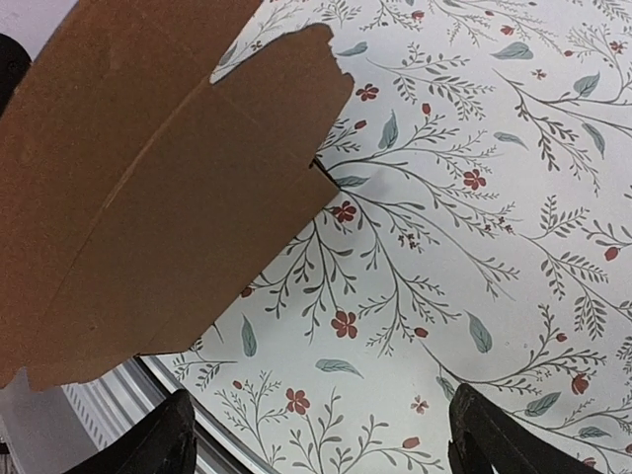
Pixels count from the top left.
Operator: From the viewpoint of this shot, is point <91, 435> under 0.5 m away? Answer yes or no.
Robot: Yes.
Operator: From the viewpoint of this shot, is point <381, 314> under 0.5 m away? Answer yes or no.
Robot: Yes.
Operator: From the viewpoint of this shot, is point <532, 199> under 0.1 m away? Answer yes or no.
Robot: No.
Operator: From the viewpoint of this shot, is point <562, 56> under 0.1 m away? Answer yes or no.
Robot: No.
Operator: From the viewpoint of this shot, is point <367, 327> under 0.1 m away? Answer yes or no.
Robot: No.
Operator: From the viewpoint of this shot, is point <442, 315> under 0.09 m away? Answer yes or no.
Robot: No.
